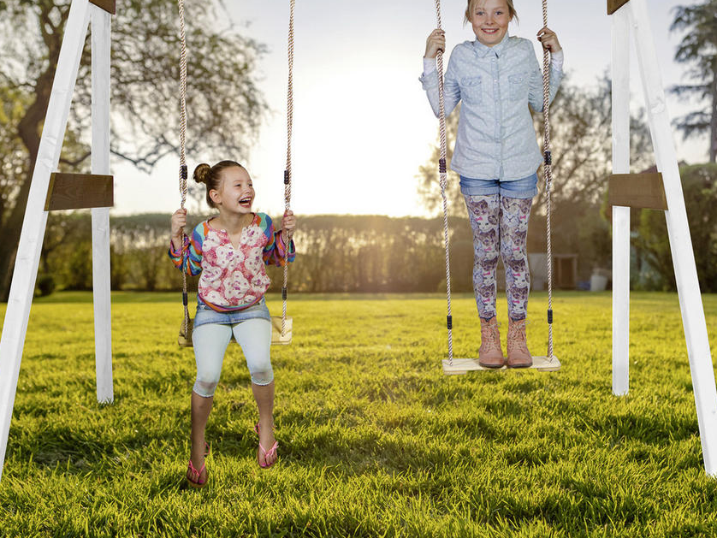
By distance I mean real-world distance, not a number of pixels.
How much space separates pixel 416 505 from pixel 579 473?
766 millimetres

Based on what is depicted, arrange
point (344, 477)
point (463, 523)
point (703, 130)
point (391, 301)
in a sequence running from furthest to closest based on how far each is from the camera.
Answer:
point (703, 130) > point (391, 301) > point (344, 477) > point (463, 523)

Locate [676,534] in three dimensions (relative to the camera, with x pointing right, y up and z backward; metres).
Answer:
(1.10, -0.92, -2.38)

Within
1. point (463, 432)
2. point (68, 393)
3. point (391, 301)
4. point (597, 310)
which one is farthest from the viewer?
point (391, 301)

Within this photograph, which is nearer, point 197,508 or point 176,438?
point 197,508

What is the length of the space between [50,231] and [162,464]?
48.9 ft

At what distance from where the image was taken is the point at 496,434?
3519 mm

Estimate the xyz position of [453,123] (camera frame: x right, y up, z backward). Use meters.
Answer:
(2.20, 3.35, -15.98)

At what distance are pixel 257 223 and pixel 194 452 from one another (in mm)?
1024

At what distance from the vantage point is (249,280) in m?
3.03

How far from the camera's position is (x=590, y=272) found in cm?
1892

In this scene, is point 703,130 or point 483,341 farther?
point 703,130

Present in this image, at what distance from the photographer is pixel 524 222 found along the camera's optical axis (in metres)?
3.83

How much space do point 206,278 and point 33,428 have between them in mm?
1599

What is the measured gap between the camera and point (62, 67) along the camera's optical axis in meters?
3.13

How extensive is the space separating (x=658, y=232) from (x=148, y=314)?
1165 centimetres

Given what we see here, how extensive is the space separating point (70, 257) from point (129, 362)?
12.4 m

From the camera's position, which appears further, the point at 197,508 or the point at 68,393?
the point at 68,393

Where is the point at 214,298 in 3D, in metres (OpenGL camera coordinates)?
(-0.62, -0.13, -3.00)

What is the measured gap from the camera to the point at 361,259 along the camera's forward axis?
14665 millimetres

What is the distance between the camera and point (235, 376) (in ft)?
16.5

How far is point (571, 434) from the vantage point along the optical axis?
11.5ft

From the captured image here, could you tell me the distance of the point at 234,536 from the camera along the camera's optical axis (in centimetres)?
243
